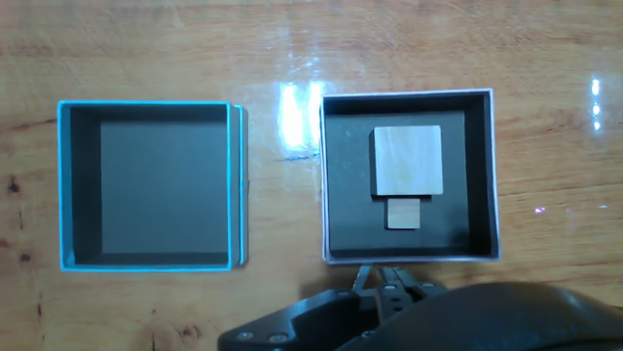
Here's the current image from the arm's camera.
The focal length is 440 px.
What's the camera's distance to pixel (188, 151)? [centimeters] Approx. 44.7 cm
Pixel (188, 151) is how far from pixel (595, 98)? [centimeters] Approx. 41.8 cm
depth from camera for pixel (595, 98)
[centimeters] Approx. 45.1 cm
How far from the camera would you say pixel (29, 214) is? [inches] Approx. 17.8 in
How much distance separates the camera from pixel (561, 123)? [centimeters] Approx. 45.2 cm
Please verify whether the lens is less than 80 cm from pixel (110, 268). Yes
